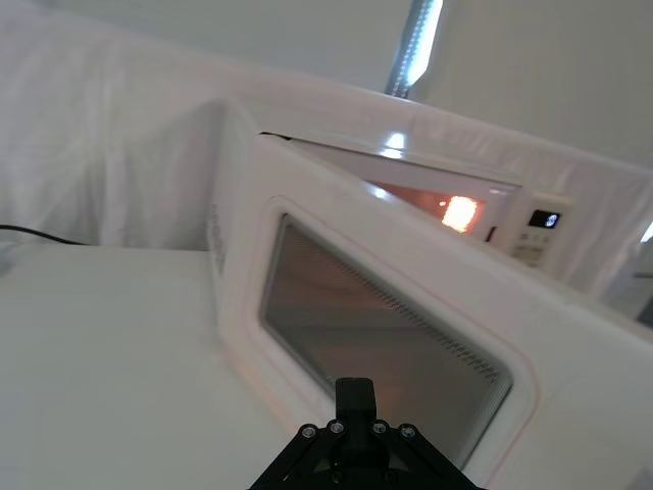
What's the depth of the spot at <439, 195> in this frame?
Around 48.0 centimetres.

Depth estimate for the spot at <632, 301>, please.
Around 169.8 centimetres.

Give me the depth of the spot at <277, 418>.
Around 39.6 centimetres.

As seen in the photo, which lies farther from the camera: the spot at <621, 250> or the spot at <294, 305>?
The spot at <621, 250>.

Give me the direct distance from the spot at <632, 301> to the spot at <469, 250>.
Around 189.6 centimetres.

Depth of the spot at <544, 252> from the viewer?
Around 56.2 centimetres.

